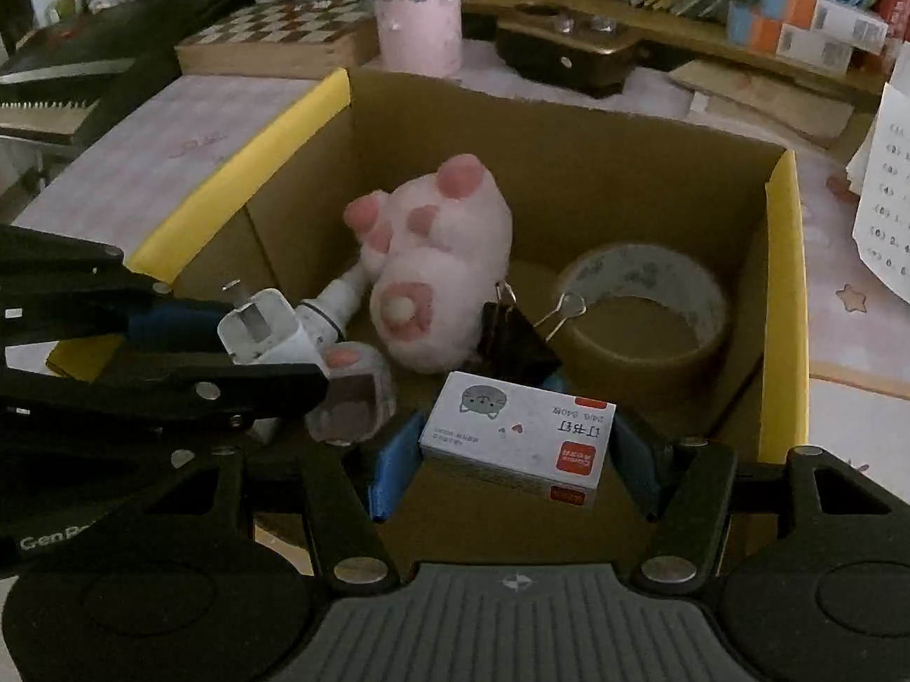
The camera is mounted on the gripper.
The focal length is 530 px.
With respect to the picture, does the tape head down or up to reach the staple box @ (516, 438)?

down

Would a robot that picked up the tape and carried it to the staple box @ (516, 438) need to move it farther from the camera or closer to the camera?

closer

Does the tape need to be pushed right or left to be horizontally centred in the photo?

left

